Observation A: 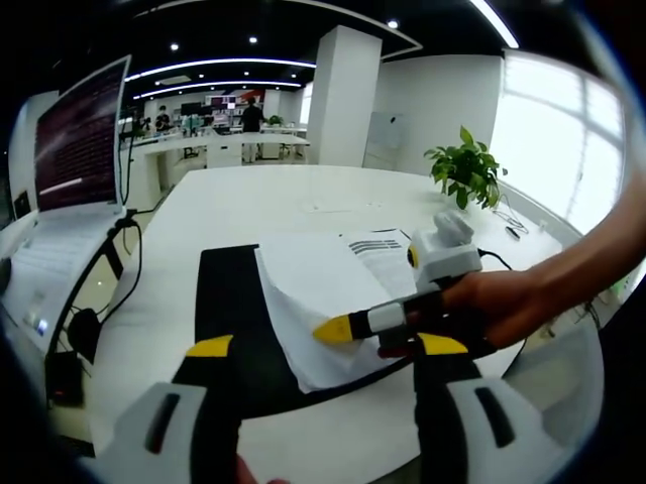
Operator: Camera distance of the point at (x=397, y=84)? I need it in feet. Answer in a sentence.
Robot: That's 8.9 ft.
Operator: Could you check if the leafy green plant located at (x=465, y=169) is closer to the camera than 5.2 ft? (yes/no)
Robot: yes
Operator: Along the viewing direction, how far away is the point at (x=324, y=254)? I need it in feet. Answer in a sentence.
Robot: It's roughly 1.4 ft from the lens.
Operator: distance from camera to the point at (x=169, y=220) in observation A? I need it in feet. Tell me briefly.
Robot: About 1.5 ft from the camera.
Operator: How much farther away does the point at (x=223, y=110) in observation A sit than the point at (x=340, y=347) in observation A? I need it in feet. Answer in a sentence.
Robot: It's 11.9 ft deeper.
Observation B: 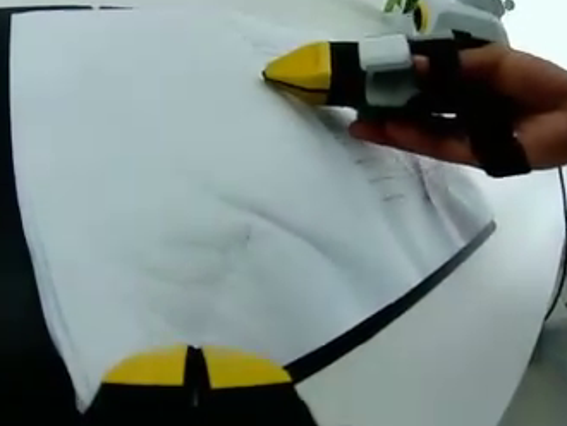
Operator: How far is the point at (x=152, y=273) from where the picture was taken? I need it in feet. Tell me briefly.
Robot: 0.4 ft from the camera.
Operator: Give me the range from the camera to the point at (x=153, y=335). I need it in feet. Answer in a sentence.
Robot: I'd estimate 0.4 ft.
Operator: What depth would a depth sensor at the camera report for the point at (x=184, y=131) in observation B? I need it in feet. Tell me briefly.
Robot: 0.6 ft or so.
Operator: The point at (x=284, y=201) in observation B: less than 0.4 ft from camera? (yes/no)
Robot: no
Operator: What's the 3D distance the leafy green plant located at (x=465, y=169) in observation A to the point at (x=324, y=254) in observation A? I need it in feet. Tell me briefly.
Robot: roughly 2.5 ft
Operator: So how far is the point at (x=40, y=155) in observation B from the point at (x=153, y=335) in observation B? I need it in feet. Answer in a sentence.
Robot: My estimate is 0.3 ft.
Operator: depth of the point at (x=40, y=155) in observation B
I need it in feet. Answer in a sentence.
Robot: That's 0.5 ft.
